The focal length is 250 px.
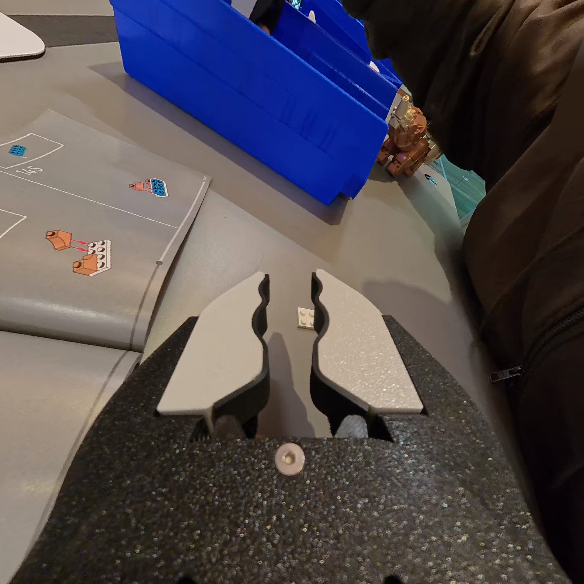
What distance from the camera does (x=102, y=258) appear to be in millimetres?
126

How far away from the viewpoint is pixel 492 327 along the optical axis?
0.28 metres

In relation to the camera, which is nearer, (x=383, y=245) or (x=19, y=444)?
(x=19, y=444)

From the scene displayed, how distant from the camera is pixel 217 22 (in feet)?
0.67

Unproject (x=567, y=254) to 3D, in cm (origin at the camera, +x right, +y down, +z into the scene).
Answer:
(24.5, -3.4, 21.8)

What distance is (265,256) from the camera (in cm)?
21.5

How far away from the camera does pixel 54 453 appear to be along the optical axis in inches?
3.48

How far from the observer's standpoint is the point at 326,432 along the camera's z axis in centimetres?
15.8

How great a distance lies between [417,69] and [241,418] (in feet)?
1.59

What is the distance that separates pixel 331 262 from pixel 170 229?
148 millimetres

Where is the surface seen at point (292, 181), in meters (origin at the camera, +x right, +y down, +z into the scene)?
(0.001, -0.132, 0.292)

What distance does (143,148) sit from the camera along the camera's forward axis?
21.9cm

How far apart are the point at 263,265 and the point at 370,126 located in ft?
0.52

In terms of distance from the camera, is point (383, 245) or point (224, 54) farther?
point (383, 245)

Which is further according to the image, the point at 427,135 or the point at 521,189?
the point at 427,135

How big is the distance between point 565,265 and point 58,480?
1.191 feet

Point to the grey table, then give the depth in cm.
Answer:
[363,240], 29.6 cm

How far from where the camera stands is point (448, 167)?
149.52 inches
